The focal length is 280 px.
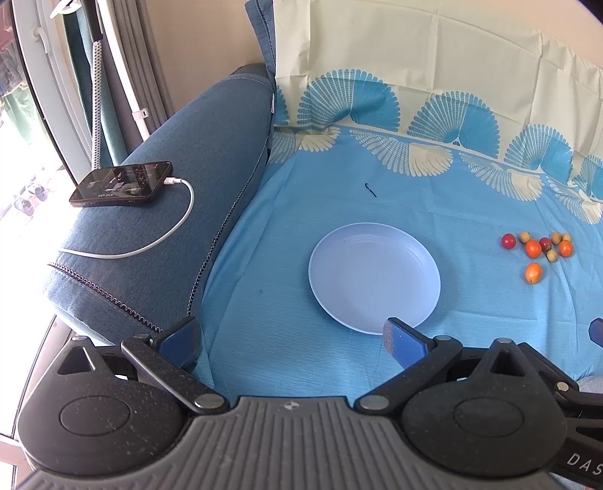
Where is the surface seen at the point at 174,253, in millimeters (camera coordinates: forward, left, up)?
(316, 144, -1)

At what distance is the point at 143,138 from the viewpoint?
2.330 ft

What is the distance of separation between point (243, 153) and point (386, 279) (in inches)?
13.05

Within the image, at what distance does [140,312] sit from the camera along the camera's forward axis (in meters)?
0.257

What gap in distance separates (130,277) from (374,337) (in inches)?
11.93

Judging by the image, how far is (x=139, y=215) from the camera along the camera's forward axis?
29.6 centimetres

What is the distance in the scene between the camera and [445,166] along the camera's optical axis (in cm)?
57.5

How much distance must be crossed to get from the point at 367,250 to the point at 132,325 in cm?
34.5

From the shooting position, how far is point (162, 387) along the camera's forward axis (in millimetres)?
65

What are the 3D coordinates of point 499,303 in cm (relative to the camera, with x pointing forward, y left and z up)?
(35.7, -33.0, -8.2)

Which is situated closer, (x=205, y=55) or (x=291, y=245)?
(x=291, y=245)

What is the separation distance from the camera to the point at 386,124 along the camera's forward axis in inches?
24.48

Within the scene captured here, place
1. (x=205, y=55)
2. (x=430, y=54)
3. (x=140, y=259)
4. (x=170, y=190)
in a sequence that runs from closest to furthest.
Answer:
(x=140, y=259) < (x=170, y=190) < (x=430, y=54) < (x=205, y=55)

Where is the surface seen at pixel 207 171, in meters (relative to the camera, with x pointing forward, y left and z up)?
(0.395, 0.130, 0.122)

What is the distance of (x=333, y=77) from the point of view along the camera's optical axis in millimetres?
565

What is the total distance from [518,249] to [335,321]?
15.68 inches

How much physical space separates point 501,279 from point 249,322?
1.373ft

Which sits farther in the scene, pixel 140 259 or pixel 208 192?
pixel 208 192

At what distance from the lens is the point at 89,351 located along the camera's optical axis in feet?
0.241

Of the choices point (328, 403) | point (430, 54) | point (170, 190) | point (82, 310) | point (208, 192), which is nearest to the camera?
point (328, 403)

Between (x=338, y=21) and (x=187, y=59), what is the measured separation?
0.559 metres

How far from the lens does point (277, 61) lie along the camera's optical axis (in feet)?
1.867

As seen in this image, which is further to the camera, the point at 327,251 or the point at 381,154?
the point at 381,154
